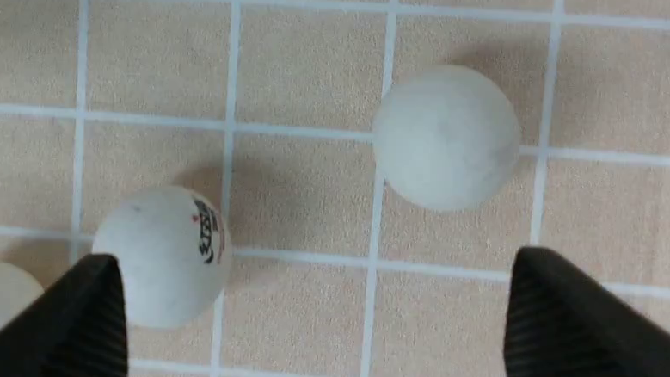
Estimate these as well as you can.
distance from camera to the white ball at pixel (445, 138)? 19.7 centimeters
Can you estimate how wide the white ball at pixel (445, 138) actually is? 3.8 centimeters
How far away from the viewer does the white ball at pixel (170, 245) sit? 21.0 centimeters
